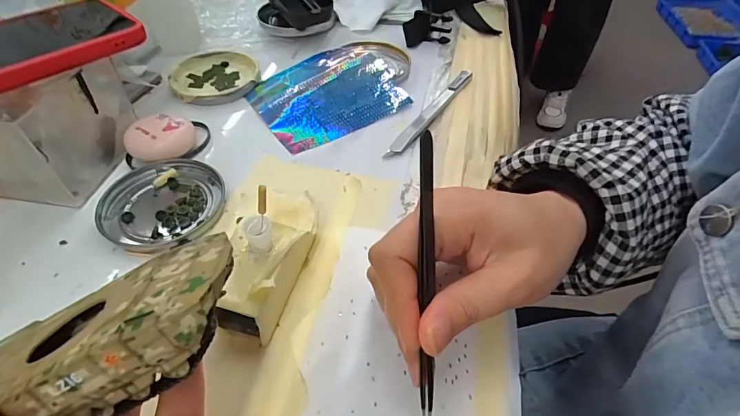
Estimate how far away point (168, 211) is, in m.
0.27
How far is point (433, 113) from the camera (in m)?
0.34
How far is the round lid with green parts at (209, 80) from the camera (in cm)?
38.7
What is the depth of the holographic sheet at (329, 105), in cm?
36.8
